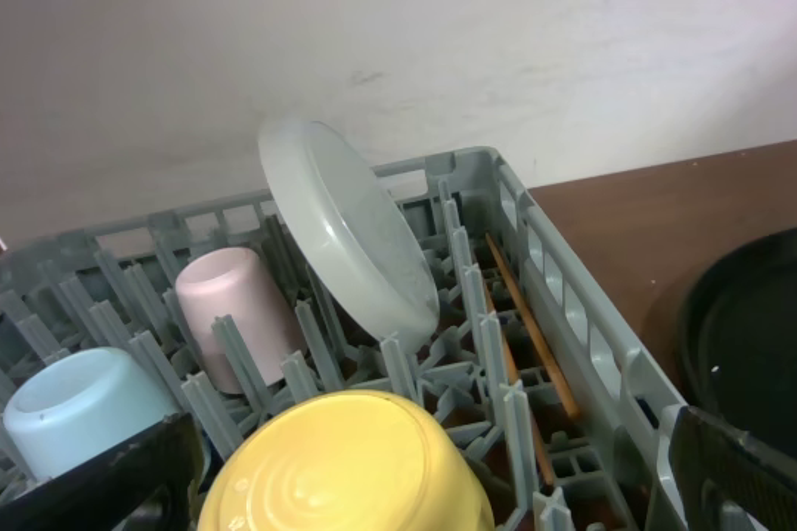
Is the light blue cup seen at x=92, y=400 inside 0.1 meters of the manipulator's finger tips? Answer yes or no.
No.

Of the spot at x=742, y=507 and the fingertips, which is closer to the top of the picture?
The fingertips.

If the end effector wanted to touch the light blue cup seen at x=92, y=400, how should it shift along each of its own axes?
Left: 0.163 meters / down: 0.083 meters / forward: 0.101 meters.

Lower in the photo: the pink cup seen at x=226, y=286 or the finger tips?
The finger tips.

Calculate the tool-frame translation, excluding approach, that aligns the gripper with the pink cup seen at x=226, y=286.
Left: 0.133 meters / down: 0.072 meters.

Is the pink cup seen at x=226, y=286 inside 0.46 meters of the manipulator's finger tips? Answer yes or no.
Yes.

